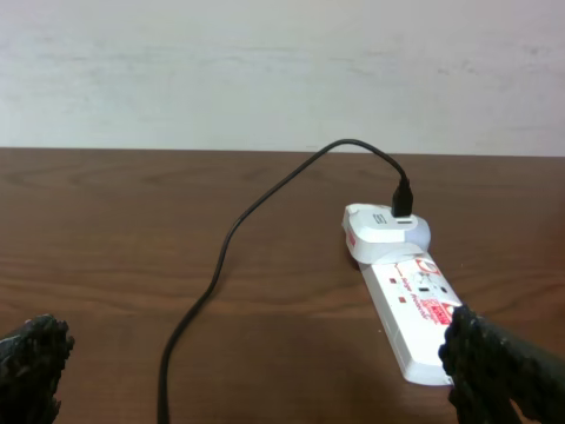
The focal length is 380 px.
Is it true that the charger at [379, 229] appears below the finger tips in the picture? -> No.
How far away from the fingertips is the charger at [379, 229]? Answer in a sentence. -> From the fingertips, the distance to the charger at [379, 229] comes to 26.3 cm.
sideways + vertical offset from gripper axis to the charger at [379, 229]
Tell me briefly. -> Go 11.4 cm to the right and 8.1 cm down.
